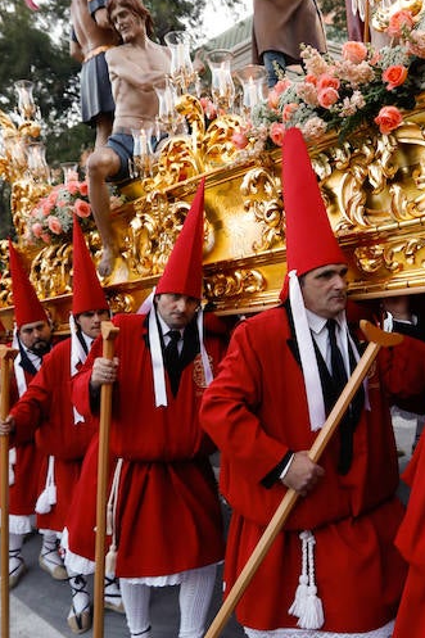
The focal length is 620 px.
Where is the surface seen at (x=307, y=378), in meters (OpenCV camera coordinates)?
(0.38, 0.23, 2.47)

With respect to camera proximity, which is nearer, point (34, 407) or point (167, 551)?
point (167, 551)

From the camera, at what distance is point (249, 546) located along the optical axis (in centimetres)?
259

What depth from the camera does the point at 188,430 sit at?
3280mm

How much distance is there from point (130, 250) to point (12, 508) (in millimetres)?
2178

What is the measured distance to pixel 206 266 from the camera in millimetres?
3409

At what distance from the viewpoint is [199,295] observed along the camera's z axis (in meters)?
3.18

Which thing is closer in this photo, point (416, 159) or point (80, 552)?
point (416, 159)

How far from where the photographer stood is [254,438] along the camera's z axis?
235 centimetres

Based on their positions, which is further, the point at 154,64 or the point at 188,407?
the point at 154,64

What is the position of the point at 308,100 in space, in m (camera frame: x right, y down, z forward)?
(0.41, -0.92, 2.55)

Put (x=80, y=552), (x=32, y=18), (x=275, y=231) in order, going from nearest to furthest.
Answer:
1. (x=275, y=231)
2. (x=80, y=552)
3. (x=32, y=18)

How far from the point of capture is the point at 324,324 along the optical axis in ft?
8.32

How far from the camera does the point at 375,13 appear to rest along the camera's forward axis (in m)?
2.47

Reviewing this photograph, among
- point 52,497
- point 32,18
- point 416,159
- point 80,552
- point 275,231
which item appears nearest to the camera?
point 416,159

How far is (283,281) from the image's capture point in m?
3.01

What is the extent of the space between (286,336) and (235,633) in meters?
2.01

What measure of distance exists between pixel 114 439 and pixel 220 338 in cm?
80

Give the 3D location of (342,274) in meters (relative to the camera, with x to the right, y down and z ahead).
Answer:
(0.52, -0.18, 2.45)

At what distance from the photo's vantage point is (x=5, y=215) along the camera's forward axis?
15.1 meters

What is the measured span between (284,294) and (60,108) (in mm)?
14233

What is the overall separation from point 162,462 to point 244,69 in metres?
2.28

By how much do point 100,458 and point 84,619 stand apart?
1.40 meters
